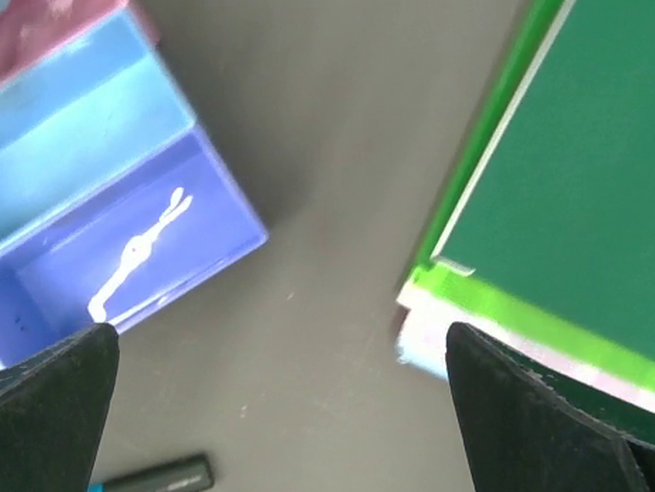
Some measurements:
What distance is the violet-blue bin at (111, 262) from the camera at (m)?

0.362 m

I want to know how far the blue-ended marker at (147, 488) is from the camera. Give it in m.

0.361 m

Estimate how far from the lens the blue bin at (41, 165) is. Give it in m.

0.362 m

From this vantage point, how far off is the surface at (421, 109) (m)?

0.377 m

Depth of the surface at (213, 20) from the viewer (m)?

0.367 m

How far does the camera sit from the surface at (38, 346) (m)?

0.337 m

